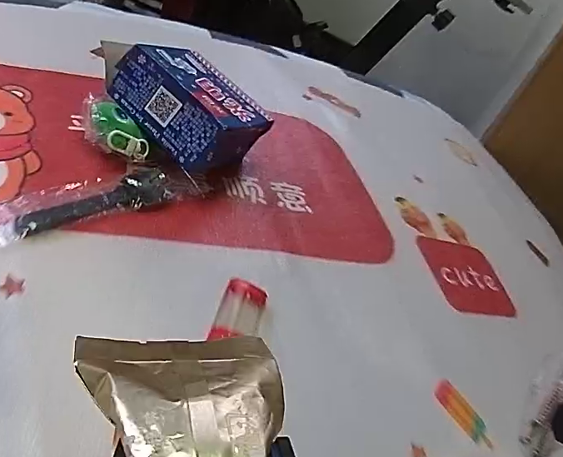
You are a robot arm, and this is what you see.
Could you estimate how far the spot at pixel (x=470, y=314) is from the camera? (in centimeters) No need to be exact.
36 centimeters
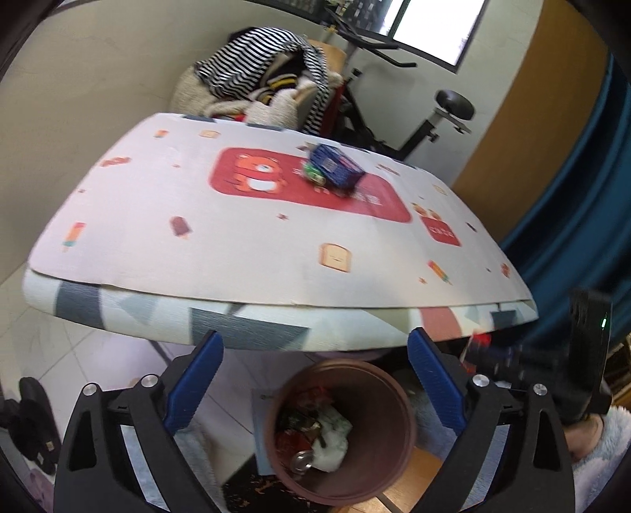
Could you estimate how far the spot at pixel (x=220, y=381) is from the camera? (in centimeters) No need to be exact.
59 centimeters
